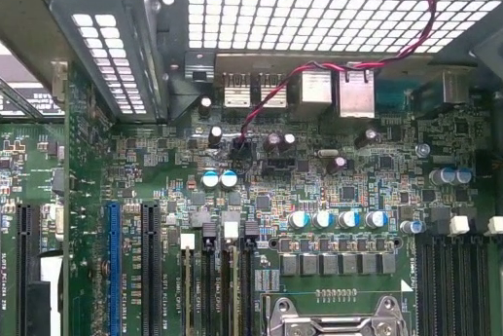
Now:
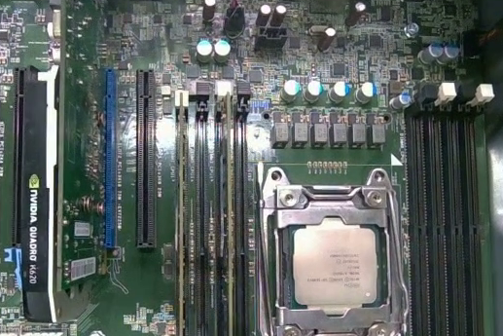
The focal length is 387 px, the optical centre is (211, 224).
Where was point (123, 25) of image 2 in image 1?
[126, 151]
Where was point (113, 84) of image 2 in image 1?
[117, 217]
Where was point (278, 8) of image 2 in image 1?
[287, 137]
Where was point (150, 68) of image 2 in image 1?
[155, 198]
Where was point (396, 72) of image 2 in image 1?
[407, 194]
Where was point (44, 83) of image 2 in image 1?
[47, 283]
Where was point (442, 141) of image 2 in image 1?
[453, 266]
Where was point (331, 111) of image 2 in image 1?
[340, 237]
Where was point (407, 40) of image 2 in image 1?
[418, 160]
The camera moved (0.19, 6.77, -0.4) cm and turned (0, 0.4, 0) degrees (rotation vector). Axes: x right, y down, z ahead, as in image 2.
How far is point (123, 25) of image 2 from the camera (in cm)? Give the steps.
In image 1: (126, 151)
Lens distortion: small
With the camera's turn undone = (126, 151) rotated by (0, -0.4, 0) degrees = (123, 151)
Disparity in y = 151 − 25 = 126 px
Pixels from centre = 151 − 224 = -73 px
Depth = (focal length × move down − pixels from centre × move ahead) / disparity = (387 × 6.77 − (-73) × (-0.4)) / 126 = (2619.99 − 29.2) / 126 = 2590.79 / 126 = 20.6 cm
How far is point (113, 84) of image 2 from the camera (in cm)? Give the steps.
In image 1: (117, 217)
Lens distortion: small
With the camera's turn undone = (117, 217) rotated by (0, -0.4, 0) degrees = (114, 217)
Disparity in y = 217 − 84 = 133 px
Pixels from centre = 217 − 224 = -7 px
Depth = (focal length × move down − pixels from centre × move ahead) / disparity = (387 × 6.77 − (-7) × (-0.4)) / 133 = (2619.99 − 2.8) / 133 = 2617.19 / 133 = 19.7 cm
